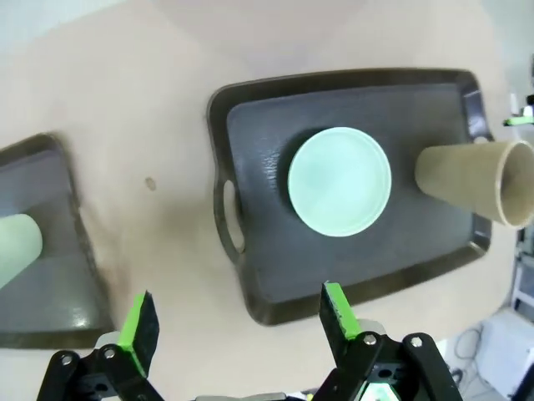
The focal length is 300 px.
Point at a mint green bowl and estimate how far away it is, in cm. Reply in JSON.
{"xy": [340, 180], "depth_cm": 30.9}
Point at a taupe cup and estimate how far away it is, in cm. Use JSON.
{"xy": [471, 179], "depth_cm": 24.8}
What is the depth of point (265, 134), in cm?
34.0
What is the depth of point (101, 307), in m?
0.353
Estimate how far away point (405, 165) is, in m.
0.365
